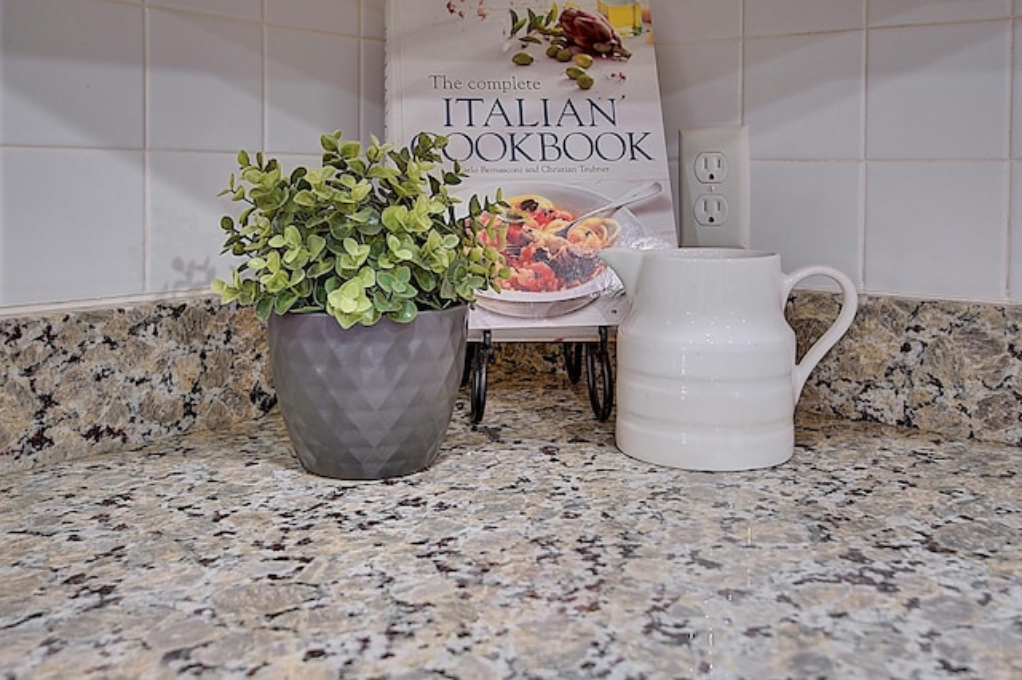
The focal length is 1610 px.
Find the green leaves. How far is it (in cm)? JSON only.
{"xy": [356, 233], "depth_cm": 109.6}
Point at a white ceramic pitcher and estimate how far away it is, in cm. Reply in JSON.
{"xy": [713, 356], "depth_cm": 113.4}
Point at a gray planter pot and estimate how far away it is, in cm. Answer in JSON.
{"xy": [368, 390], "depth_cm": 109.8}
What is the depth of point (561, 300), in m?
1.26
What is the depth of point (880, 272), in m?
1.28
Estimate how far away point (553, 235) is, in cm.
127.3
